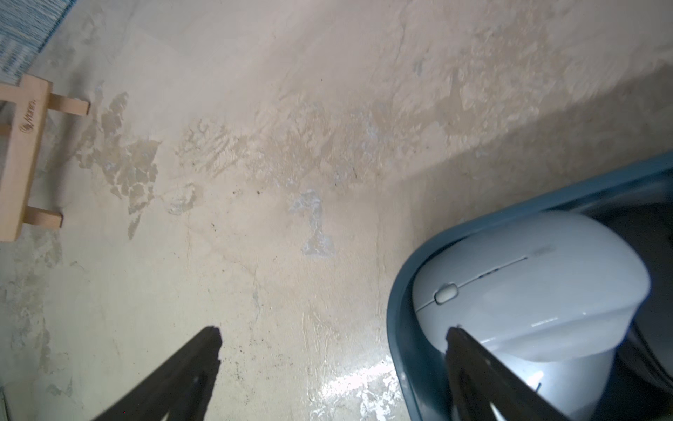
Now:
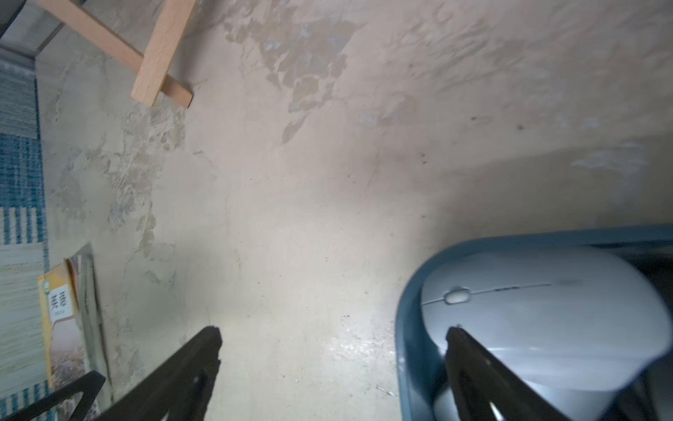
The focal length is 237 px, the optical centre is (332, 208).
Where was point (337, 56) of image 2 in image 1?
[150, 166]
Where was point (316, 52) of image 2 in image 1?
[138, 165]
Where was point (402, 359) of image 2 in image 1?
moved
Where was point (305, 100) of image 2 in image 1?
[138, 202]
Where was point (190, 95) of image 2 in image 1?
[60, 217]
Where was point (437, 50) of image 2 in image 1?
[205, 150]
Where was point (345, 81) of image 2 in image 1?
[159, 183]
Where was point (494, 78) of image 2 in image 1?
[238, 163]
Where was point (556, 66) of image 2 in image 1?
[265, 148]
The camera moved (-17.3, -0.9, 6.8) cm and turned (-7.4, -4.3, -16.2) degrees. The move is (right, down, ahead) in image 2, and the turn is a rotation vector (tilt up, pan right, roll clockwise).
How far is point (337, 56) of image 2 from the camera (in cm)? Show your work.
Match in image 1: (150, 166)
Lens distortion: small, but non-square pixels can throw off triangulation
Depth by eye ≈ 21.6 cm
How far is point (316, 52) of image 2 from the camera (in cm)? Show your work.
Match in image 1: (138, 165)
Lens distortion: small, but non-square pixels can throw off triangulation
Depth by eye ≈ 22.5 cm
